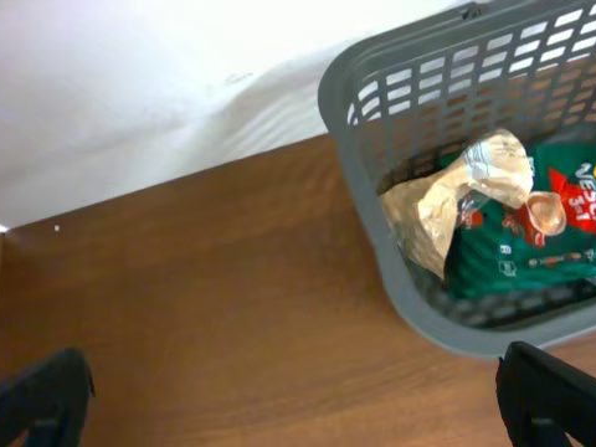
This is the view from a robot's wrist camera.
How far apart are the spot at pixel (x=71, y=199) and the spot at pixel (x=4, y=301) in real space, point to point? Reply in plain English. -> Just about 20.6cm.
How far apart are the spot at pixel (x=366, y=268) and the spot at pixel (x=428, y=87) in real space, point to point? Reply in plain English. -> Just about 26.3cm.
How far apart are the spot at pixel (x=236, y=224) and the spot at pixel (x=528, y=90) in real space, point to point? Reply in plain English. -> Just about 45.2cm.
